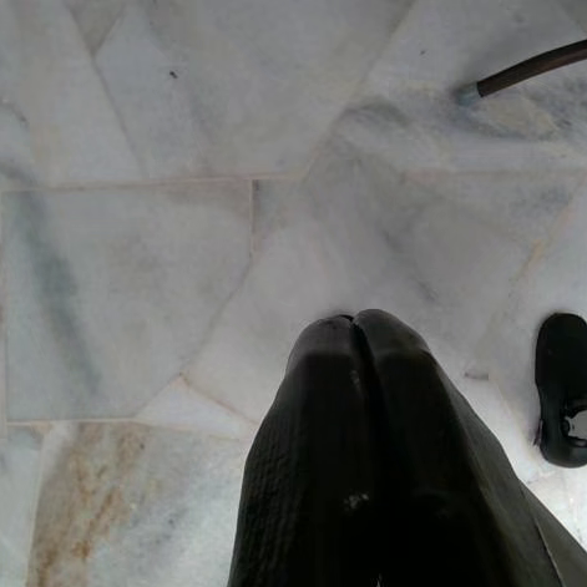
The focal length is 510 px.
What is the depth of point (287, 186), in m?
0.687
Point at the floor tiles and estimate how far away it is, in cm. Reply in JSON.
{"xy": [136, 248], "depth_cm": 69.3}
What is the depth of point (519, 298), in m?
0.673
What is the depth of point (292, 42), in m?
0.695
